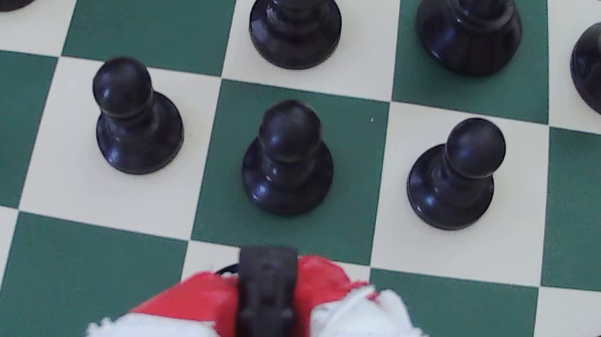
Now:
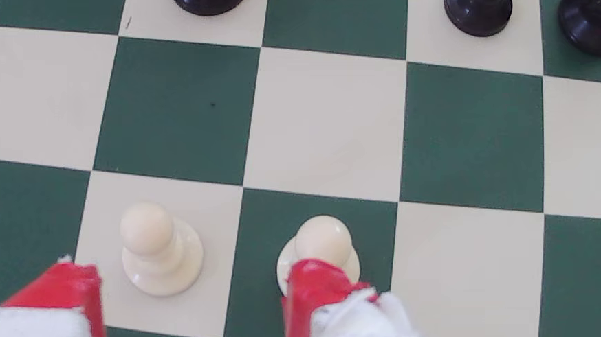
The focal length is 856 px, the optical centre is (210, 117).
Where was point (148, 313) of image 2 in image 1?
out of view
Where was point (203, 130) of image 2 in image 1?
out of view
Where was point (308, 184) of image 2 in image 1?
out of view
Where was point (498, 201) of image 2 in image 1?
out of view
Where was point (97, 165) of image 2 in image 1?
out of view
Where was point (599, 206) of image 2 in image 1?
out of view
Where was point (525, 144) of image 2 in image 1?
out of view
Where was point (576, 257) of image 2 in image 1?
out of view
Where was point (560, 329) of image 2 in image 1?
out of view
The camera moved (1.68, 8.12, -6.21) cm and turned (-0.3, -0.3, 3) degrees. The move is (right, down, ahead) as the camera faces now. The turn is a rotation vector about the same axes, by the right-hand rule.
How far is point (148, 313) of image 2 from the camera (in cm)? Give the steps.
Match in image 1: out of view, so can't triangulate
Depth: about 19.3 cm
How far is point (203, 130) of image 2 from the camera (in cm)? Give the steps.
Match in image 1: out of view, so can't triangulate
Depth: about 21.0 cm
